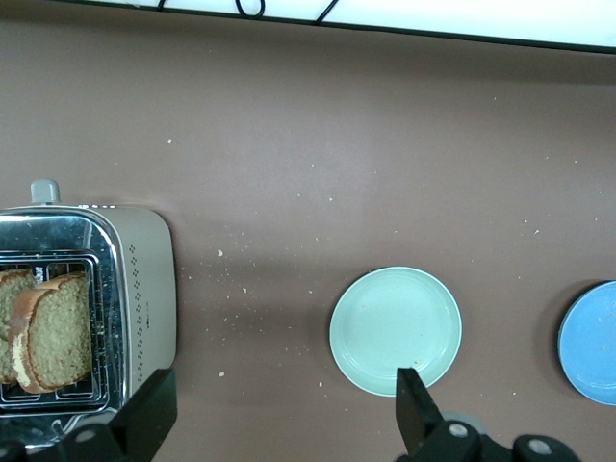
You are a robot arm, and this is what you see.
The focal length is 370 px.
Work out whether the spot at x=19, y=116 or the spot at x=124, y=383 is the more distant one.
Answer: the spot at x=19, y=116
If I'm looking through this camera, how far away is the spot at x=454, y=359? [millimeters]
Answer: 581 mm
Guess how far the spot at x=332, y=37 is from the lens. [millimeters]
Answer: 537 mm
From the camera, how far is the spot at x=307, y=409? [millimeters]
Answer: 577 mm
How far do you reckon the spot at x=332, y=37 is from the spot at x=454, y=359? [millimeters]
Answer: 521 mm
Guess how far the spot at x=459, y=284 is from the lens. [millimeters]
Answer: 573 mm
Depth reading at the spot at x=559, y=100? [millimeters]
Answer: 559 mm
